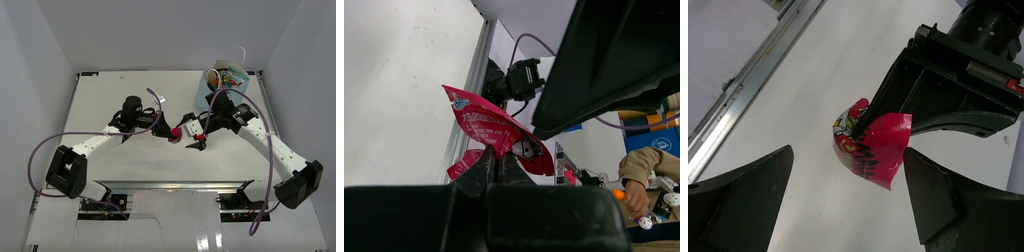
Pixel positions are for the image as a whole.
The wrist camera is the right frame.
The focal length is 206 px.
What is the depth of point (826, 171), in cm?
38.1
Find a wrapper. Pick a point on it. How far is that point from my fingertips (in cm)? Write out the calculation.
Where the fingertips would meet: at (847, 152), depth ~ 14.9 cm
Wrapper: at (871, 144), depth ~ 15.4 cm
Forward = object depth - fingertip depth = 15.4 - 14.9 = 0.5 cm
Right of the fingertips ~ 1.8 cm
Down from the fingertips ~ -0.5 cm
Straight-line distance = sqrt(forward**2 + right**2 + down**2) = sqrt(0.5**2 + 1.8**2 + (-0.5)**2) = 1.9 cm
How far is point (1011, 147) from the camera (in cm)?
64.6
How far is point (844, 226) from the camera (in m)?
0.385
